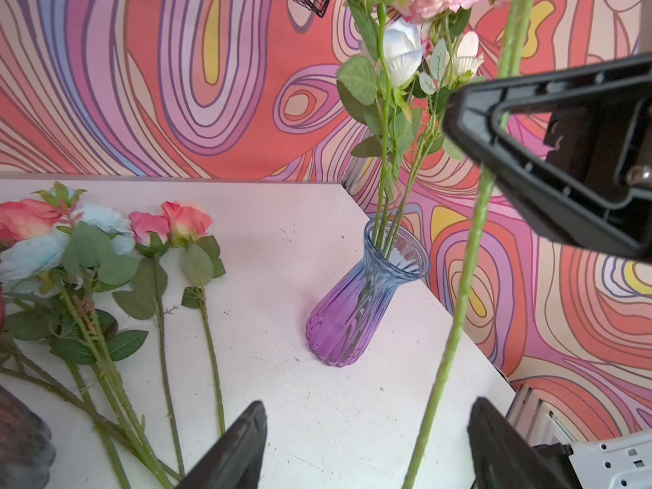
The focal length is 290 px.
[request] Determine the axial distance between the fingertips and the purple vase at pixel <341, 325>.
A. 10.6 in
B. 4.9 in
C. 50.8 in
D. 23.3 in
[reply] A
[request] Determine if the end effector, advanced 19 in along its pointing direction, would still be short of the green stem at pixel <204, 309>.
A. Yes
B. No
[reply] B
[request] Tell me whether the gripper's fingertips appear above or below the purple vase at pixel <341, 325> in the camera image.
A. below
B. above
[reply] A
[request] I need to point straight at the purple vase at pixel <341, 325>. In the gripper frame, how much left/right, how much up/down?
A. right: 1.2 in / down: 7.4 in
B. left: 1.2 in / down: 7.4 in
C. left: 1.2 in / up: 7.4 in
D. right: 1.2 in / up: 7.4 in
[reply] B
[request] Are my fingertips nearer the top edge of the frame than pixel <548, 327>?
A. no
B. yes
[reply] A
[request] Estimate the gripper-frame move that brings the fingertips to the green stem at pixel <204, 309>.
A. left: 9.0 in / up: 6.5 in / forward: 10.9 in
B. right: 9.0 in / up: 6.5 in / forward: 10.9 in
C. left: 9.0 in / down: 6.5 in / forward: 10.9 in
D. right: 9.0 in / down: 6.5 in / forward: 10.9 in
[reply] C
